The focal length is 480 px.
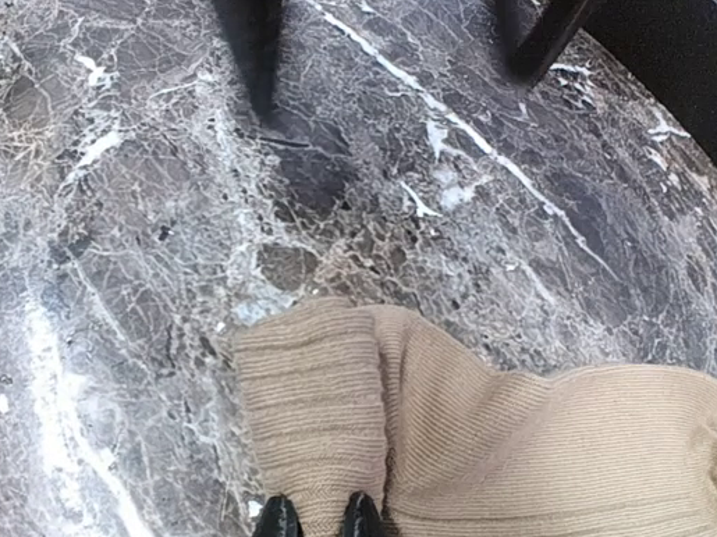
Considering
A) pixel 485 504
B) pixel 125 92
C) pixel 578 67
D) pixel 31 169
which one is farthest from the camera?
pixel 578 67

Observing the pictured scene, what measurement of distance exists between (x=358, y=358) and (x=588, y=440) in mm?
76

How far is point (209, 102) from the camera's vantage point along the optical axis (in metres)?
0.16

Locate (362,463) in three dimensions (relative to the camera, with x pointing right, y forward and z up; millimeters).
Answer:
(1, 101, -44)

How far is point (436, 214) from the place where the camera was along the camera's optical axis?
0.16 meters

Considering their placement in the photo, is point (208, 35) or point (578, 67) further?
point (578, 67)

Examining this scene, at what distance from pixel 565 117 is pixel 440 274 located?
4.80 inches

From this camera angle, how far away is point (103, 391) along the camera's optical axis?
10.5 cm

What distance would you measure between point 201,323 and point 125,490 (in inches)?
1.88

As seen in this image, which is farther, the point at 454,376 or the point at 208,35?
the point at 208,35

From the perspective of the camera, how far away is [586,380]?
13.6 cm

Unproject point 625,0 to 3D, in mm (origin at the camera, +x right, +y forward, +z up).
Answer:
(171, 236, 167)

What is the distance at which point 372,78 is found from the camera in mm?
188

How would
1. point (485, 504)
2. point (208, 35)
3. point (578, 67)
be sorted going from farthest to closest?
point (578, 67) → point (208, 35) → point (485, 504)

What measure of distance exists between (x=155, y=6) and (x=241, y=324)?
17.2 centimetres

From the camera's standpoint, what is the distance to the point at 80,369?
4.19 inches

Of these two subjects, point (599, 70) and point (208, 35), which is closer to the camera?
point (208, 35)

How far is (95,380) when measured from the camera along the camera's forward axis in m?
0.11

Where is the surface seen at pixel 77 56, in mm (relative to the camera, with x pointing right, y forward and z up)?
(-118, 165, 92)

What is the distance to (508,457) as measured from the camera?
11.9 centimetres

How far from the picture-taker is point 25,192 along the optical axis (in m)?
0.13

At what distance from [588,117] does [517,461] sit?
0.569 ft
